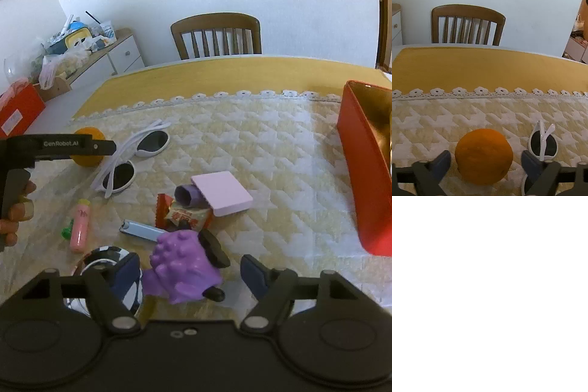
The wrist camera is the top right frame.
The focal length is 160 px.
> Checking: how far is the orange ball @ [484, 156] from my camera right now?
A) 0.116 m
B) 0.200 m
A
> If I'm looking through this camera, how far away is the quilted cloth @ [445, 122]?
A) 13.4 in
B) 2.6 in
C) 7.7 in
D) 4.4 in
C
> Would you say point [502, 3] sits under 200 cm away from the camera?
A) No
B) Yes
B
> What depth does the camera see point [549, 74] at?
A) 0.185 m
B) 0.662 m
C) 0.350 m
C
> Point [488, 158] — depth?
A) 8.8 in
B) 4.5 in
B
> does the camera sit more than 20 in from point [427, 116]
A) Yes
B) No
B
